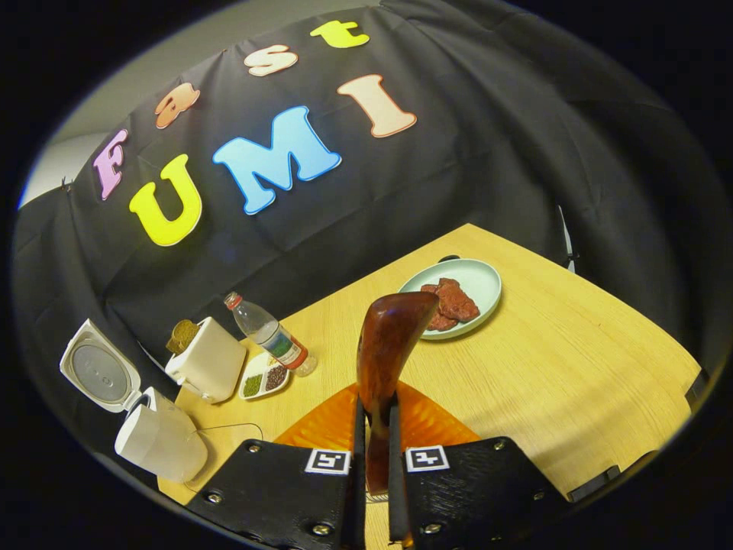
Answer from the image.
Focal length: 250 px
Distance from the wooden table at column 571, row 367 to the plastic bottle at column 268, row 332?
It comes to 45.8 cm.

Range to the plastic bottle at column 268, row 332?
That's 39.9 cm.

From where this photo was taken, how far away is the dark wooden spoon at column 391, row 344?
The depth is 8.8 cm.

How far off is the wooden table at column 571, row 367 from whoever took this picture?
It's about 19.0 cm away.

What is the distance between the camera and pixel column 319, row 308?
66.1 cm, roughly.

Estimate how far from the lens pixel column 492, row 268 is.
38.0 cm or so.

Distance from pixel column 252, row 283 to the dark wooden spoon at column 391, row 344?
approx 83.3 cm

